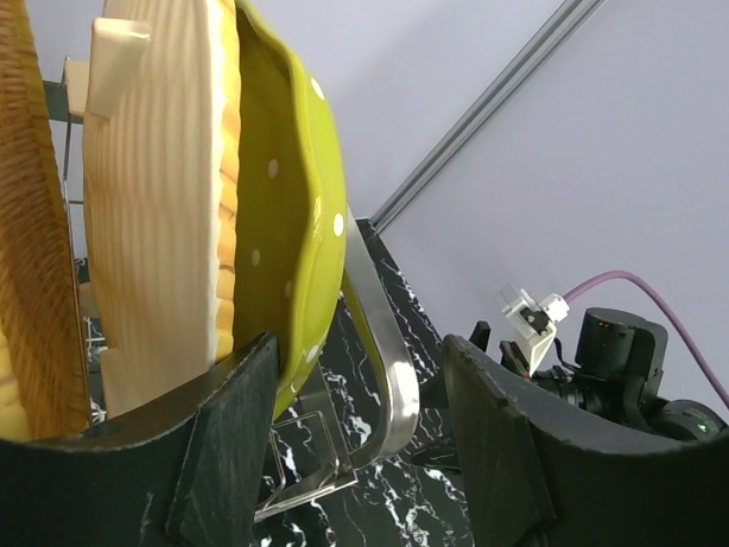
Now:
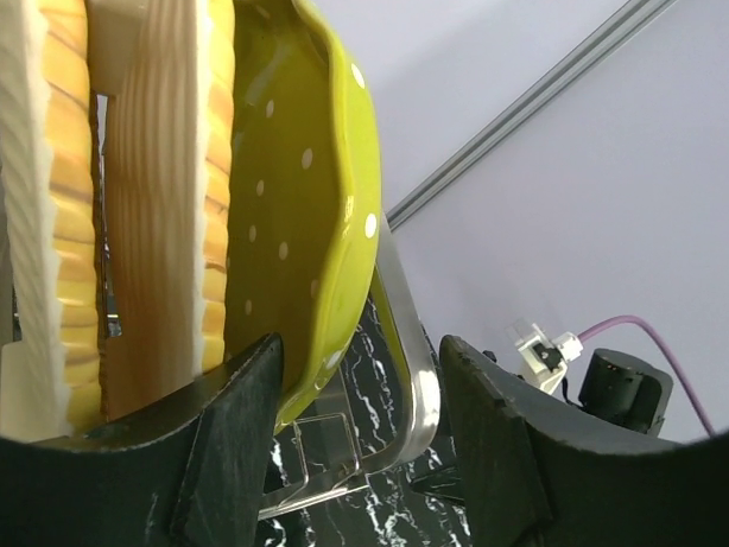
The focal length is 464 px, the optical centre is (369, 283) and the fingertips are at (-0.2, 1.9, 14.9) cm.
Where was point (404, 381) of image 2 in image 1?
[378, 372]
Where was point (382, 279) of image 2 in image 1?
[351, 274]
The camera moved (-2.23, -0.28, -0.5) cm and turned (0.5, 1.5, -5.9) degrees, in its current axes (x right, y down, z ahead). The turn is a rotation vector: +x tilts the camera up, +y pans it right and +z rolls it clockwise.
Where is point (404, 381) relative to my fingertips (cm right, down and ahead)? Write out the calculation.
In image 1: (378, 372)
Lens distortion: small
Corrected for the turn = (378, 372) rotated by (-0.5, -1.5, 5.9) degrees = (356, 376)
Disparity in x = 356 - 404 = -48 px
Pixels from centre = 356 - 369 = -13 px
Depth = (focal length * move right - pixels from centre * move ahead) / disparity = (464 * (-2.23) - (-13) * (-0.5)) / (-48) = (-1034.72 - 6.5) / (-48) = -1041.22 / (-48) = 21.7 cm
Right of the camera = (x - centre x) * depth / focal length = (404 - 369) * 21.7 / 464 = 1.6 cm
Down from the camera = (y - centre y) * depth / focal length = (381 - 283) * 21.7 / 464 = 4.6 cm
From the fingertips = (right, down, depth) - fingertips = (1.6, 4.6, 21.7) - (-0.2, 1.9, 14.9) = (1.8, 2.7, 6.8) cm
Would the fingertips close on that exact spot? no
